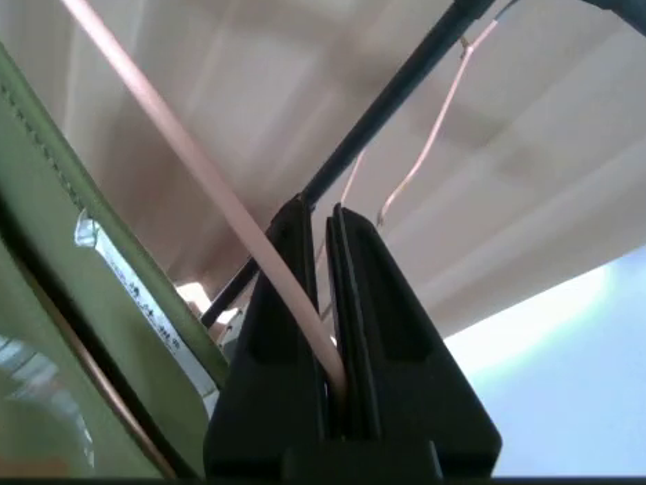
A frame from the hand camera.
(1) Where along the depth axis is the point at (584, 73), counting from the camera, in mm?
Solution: Depth: 638 mm.
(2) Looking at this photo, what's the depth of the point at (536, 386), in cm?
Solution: I'd say 103.4 cm.
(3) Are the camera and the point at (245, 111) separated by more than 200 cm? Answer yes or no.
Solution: No.
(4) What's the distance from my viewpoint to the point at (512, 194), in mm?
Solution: The point at (512, 194) sits about 866 mm away.
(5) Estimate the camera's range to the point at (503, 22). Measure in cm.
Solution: The point at (503, 22) sits about 56.9 cm away.
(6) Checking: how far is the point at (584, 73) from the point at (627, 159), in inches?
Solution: Around 9.2 in.
